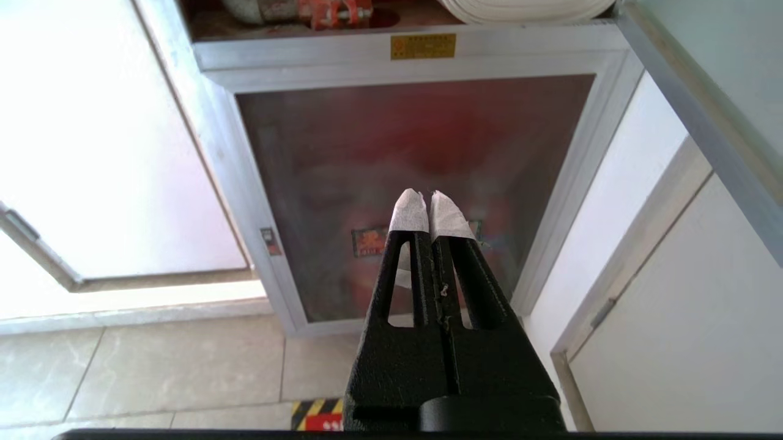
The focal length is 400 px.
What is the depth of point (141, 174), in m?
0.935
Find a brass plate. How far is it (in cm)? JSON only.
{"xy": [423, 45], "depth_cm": 55.0}
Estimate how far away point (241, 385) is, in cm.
118.7
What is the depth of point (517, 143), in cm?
69.6
